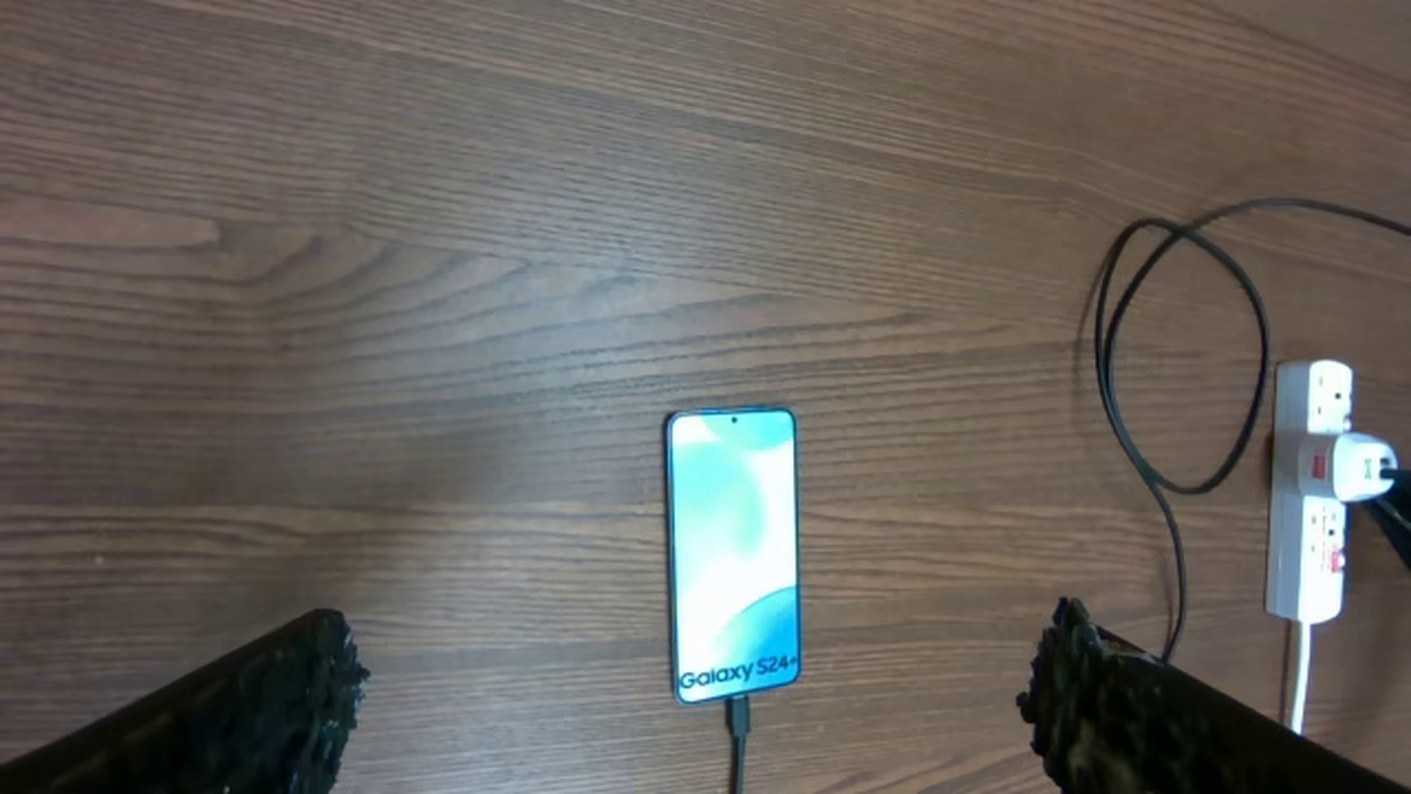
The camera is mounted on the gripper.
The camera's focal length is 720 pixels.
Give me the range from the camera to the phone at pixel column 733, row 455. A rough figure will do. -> The phone at pixel column 733, row 455 appears at a camera distance of 39cm.
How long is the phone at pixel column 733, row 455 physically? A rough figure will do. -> Measured along its longest side, the phone at pixel column 733, row 455 is about 16cm.
